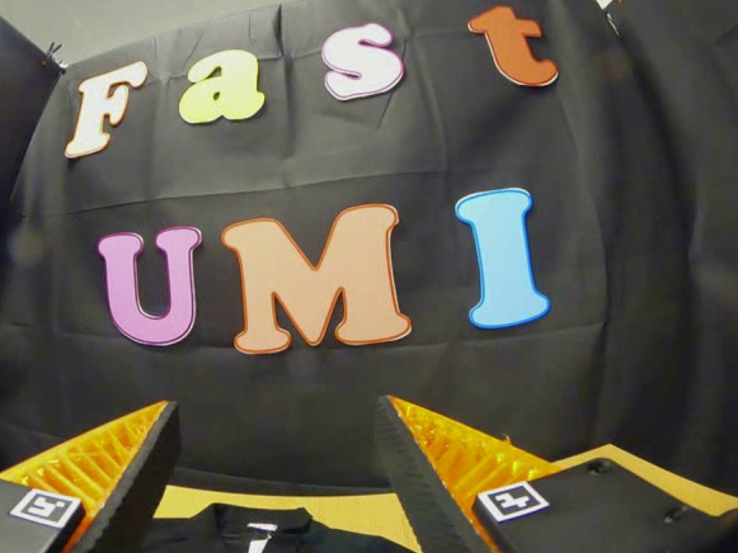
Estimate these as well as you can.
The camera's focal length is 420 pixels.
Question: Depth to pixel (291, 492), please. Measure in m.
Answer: Approximately 0.771 m.

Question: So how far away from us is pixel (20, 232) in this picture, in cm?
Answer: Approximately 86.3 cm.

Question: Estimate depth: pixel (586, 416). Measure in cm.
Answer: Approximately 74.9 cm.

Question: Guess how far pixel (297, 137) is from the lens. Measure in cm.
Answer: Approximately 86.8 cm.

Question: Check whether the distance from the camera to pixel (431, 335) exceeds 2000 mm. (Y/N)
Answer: N.

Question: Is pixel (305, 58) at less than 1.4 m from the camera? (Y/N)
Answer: Y.

